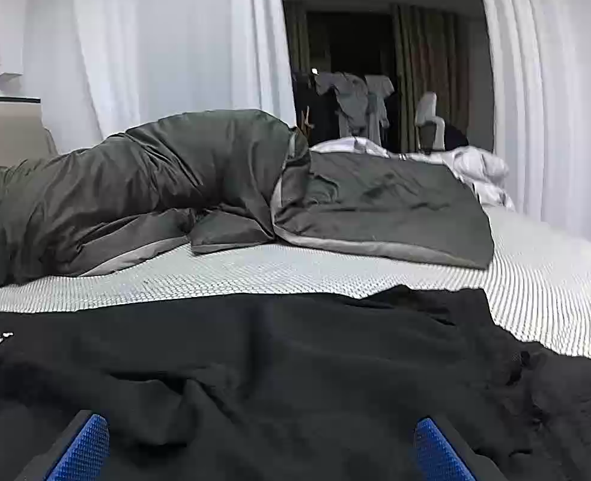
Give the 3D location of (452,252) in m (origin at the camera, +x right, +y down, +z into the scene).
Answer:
(0.306, 0.013, 0.680)

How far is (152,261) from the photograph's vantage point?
0.802 m

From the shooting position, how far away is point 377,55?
4351 millimetres

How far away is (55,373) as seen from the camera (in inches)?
9.43

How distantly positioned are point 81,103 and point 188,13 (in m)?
0.866

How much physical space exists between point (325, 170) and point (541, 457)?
102.1cm

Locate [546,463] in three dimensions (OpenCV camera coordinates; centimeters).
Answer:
(16.6, 12.7, 16.3)

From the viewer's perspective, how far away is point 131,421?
0.645ft

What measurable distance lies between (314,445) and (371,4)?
16.956 ft

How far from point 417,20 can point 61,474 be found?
530.5 centimetres

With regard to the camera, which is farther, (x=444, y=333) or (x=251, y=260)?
(x=251, y=260)

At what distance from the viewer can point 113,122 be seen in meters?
1.960

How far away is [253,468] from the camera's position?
0.524ft

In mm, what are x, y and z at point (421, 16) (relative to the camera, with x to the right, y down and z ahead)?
(1715, -3032, 4065)

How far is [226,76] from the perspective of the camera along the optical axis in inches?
78.93

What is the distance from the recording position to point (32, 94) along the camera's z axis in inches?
75.07

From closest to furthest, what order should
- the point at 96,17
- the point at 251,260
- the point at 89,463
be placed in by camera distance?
the point at 89,463, the point at 251,260, the point at 96,17

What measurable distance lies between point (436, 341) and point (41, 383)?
0.367 metres

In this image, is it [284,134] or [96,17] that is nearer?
[284,134]

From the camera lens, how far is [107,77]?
1901mm

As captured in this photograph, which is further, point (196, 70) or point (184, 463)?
point (196, 70)

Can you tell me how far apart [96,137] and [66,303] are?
1.827 meters

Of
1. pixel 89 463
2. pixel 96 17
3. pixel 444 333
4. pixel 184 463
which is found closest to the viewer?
pixel 89 463
